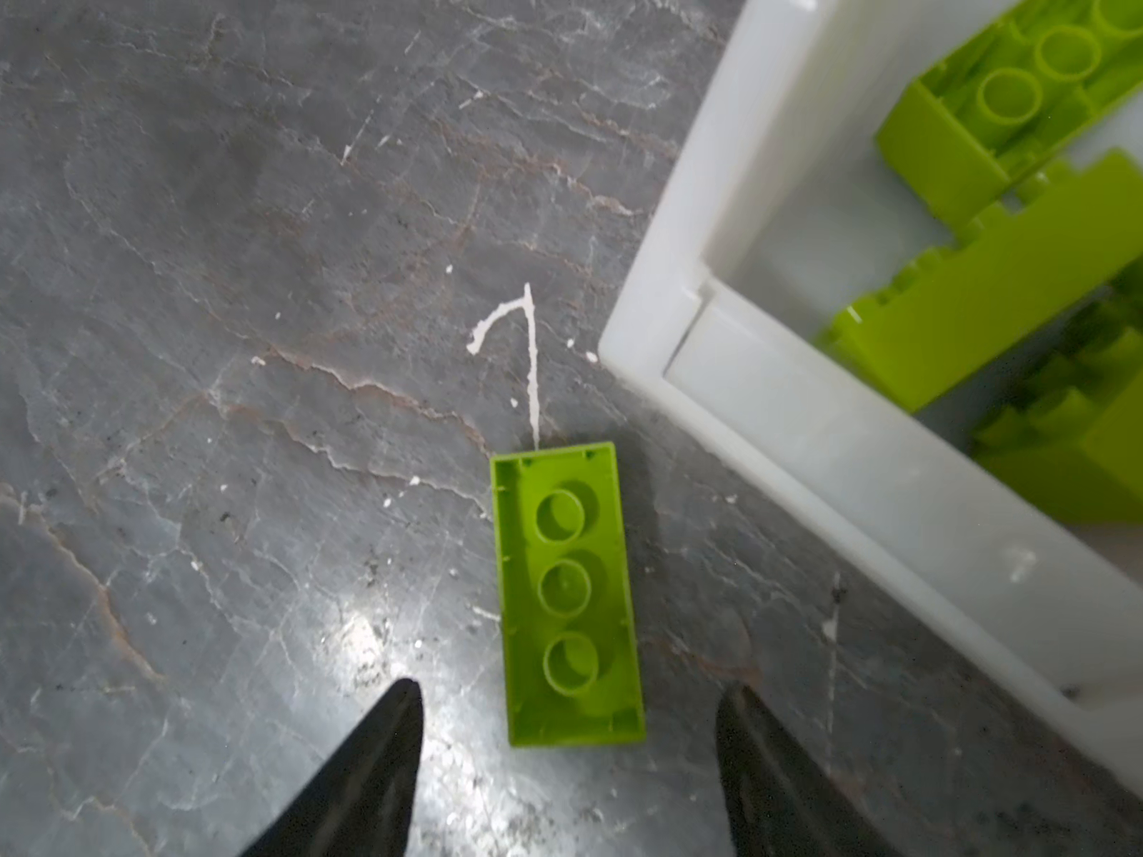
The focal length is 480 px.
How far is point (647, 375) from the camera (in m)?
0.102
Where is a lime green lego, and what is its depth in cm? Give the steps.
Location: (574, 700)
Edge pixels: (501, 604), (629, 591)
Size in the image = sqrt((629 - 501)^2 + (604 - 591)^2) = 129 px
Actual size ≈ 3.1 cm
Distance = focal length * actual size / size in the image = 480 * 3.1 / 129 = 11.5 cm
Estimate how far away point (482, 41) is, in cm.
15.5
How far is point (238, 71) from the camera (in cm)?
16.6
